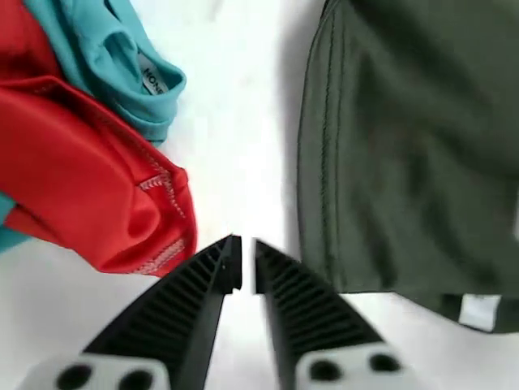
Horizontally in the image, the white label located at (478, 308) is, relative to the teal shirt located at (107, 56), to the right.
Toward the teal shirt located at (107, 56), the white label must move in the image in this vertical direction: up.
